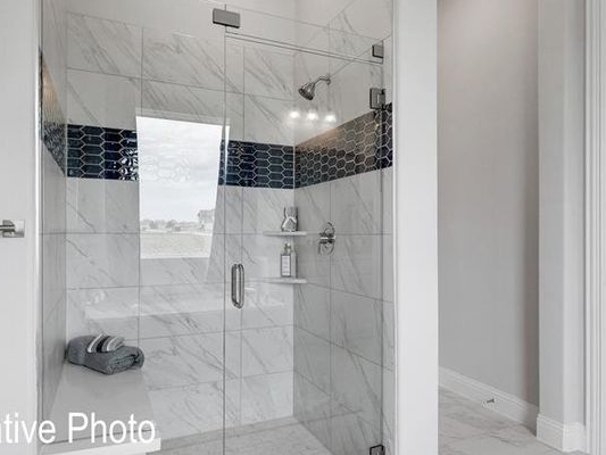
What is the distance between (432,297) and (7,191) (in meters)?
1.55

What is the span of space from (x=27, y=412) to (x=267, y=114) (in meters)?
1.37

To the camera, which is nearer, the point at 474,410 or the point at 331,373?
the point at 331,373

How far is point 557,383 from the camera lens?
7.79 ft

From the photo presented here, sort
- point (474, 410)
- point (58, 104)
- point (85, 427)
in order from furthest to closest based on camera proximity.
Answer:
point (474, 410) → point (58, 104) → point (85, 427)

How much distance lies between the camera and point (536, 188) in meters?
2.71

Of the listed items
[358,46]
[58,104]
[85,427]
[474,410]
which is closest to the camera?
[85,427]

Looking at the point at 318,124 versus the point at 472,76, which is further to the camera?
the point at 472,76

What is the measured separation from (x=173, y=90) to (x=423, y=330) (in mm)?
1412

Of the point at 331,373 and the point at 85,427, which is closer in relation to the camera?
the point at 85,427

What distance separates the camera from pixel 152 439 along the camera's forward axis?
4.86ft

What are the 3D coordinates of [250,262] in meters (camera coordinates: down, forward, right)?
(0.15, 2.03, -0.22)

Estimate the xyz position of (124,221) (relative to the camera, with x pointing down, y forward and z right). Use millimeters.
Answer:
(-24, 1944, -713)

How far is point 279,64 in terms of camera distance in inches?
81.4

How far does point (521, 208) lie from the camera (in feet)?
9.25

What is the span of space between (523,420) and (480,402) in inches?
14.1

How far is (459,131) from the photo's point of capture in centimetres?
329

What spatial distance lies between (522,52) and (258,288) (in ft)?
6.89

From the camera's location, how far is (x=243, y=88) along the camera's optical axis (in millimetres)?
1996

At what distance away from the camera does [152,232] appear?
195cm

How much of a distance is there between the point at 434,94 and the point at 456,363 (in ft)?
6.77

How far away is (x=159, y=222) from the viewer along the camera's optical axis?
6.39 ft

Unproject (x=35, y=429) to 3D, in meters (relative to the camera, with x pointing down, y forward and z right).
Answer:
(0.55, 1.32, -0.73)
